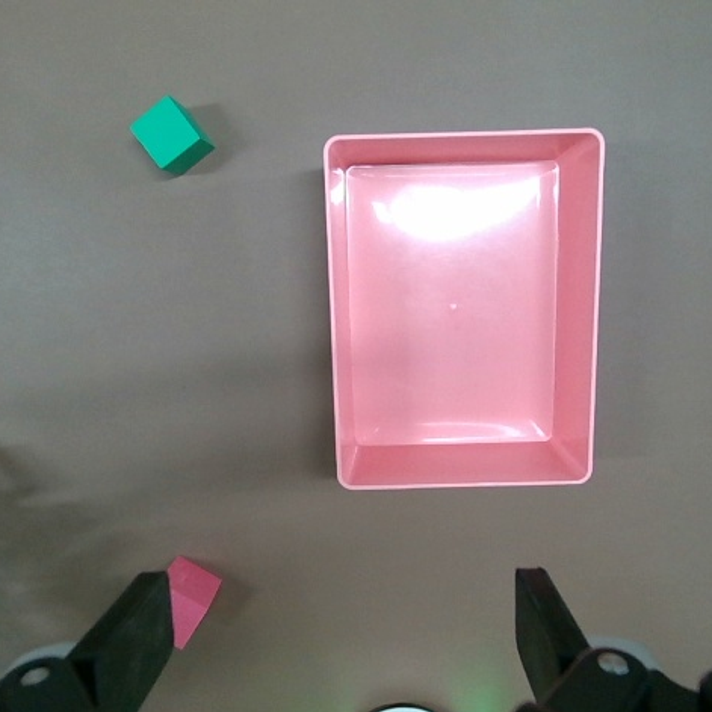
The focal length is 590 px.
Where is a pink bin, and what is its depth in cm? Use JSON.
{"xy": [466, 310], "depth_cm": 62.3}
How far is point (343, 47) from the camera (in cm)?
57.3
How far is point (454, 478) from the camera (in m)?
0.569
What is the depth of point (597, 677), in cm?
10.0
